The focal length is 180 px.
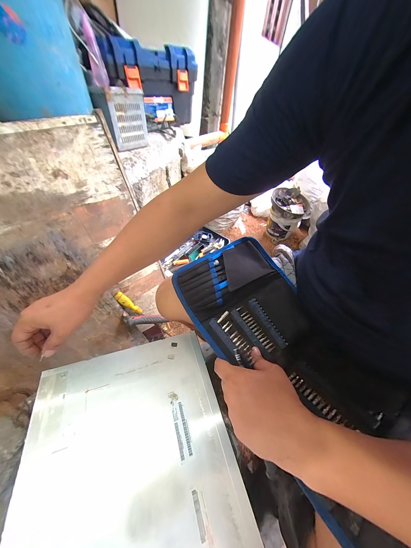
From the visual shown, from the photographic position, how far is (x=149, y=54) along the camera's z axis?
0.70 metres

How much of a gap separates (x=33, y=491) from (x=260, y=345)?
0.35 metres

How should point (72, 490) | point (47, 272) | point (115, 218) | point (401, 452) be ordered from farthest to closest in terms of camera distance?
point (115, 218)
point (47, 272)
point (72, 490)
point (401, 452)

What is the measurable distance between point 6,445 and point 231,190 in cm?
48.6

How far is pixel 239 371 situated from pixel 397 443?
16.0 cm

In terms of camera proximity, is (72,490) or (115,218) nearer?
(72,490)

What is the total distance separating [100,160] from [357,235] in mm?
565

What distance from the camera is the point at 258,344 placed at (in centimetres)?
30.6

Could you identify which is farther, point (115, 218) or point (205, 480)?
point (115, 218)

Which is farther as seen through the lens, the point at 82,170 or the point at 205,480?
the point at 82,170

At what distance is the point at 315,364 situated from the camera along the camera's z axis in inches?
11.50

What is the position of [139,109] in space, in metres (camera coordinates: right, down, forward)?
(-0.226, -0.567, 0.608)

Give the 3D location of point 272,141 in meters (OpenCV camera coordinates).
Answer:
(0.075, -0.148, 0.197)

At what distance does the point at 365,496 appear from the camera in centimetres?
14.4

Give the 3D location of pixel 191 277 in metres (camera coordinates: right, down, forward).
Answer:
(-0.027, 0.007, 0.351)

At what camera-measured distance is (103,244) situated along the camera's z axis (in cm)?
51.7

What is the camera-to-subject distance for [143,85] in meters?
0.76

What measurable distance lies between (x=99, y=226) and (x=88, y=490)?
0.52 meters

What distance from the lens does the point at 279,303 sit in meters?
0.35

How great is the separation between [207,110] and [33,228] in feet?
5.52

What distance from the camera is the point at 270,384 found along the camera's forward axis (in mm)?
204

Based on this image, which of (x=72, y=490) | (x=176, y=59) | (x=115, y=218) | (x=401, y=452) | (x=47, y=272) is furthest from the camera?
(x=176, y=59)

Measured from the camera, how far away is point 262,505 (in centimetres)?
42.4
